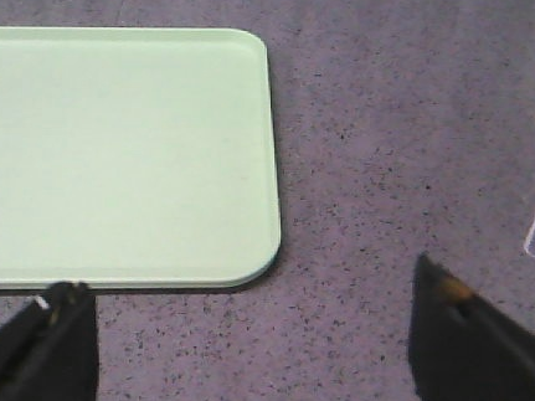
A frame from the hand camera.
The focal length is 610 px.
In a straight line, how far is the light-green tray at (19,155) from the fingertips? Use a full sentence.
=> Distance from the claw tips to the light-green tray is estimated at 33.0 centimetres.
